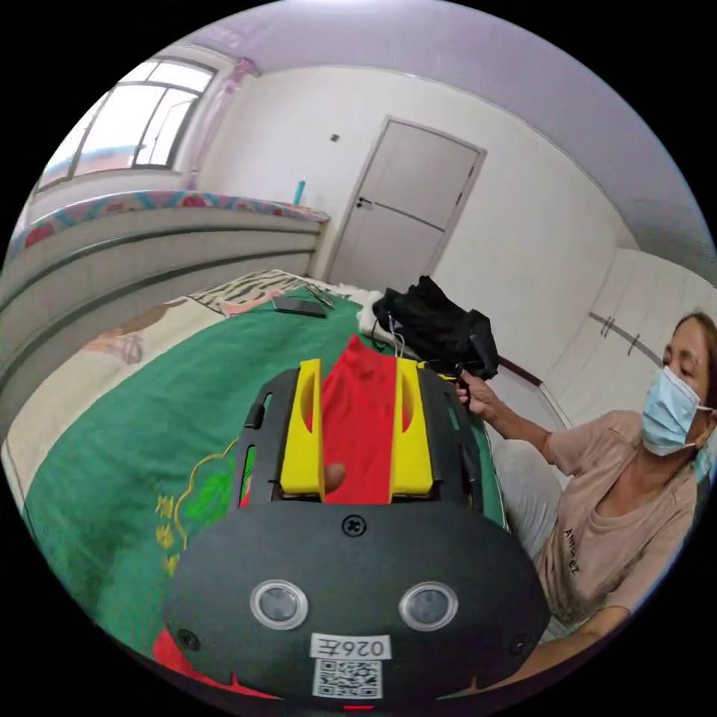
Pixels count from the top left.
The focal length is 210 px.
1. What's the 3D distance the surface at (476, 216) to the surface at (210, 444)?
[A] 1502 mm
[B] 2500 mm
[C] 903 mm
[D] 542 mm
[B]
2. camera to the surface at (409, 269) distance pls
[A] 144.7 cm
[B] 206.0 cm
[B]
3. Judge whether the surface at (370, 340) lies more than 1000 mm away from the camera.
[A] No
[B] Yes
[A]
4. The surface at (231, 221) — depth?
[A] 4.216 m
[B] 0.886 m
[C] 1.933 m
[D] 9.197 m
[B]
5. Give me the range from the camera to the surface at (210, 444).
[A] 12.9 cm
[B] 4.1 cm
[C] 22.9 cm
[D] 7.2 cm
[C]
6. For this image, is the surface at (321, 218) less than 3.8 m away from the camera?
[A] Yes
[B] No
[A]
